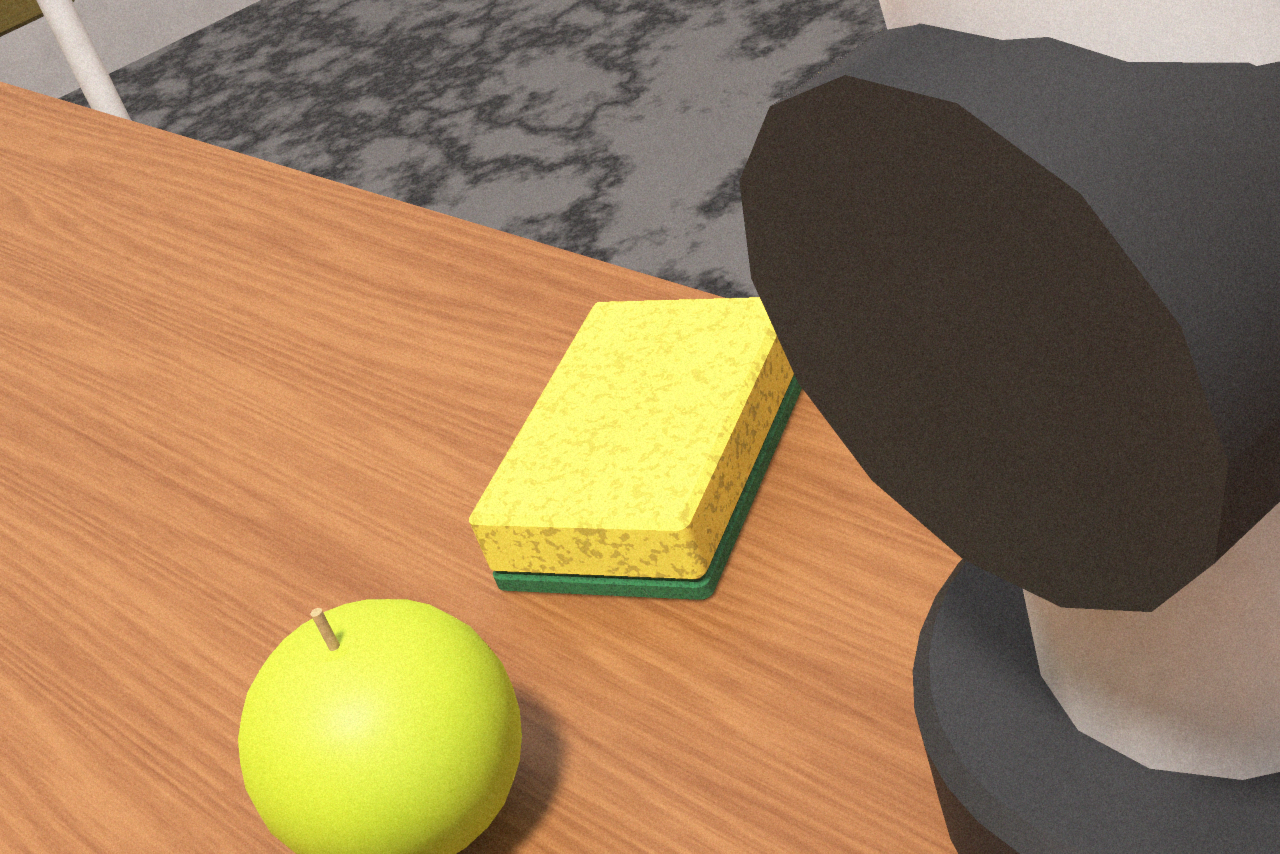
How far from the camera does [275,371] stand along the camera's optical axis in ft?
1.950

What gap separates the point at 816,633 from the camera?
433mm

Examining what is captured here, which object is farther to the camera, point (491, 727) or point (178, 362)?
point (178, 362)

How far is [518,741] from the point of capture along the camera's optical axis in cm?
40.1

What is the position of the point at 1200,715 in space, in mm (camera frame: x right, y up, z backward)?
(96, -49, -318)

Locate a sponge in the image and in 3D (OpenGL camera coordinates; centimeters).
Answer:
[641,452], at (0.0, -0.6, -46.3)

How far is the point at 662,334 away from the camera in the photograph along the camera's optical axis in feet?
1.647

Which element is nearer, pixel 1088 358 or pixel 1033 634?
pixel 1088 358

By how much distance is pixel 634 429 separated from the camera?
0.471 metres

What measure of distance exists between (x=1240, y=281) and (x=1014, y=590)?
0.486 ft

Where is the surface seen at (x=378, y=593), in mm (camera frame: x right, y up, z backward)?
(-69, -44, -490)

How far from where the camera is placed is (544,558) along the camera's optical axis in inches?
18.17

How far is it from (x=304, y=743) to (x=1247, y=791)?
0.596 ft

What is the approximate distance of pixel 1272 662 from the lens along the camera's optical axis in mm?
308

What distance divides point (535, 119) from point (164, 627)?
228.7 centimetres

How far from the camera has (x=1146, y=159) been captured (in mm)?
237

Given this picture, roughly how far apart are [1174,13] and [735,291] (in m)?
1.986

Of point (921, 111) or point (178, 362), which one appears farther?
point (178, 362)
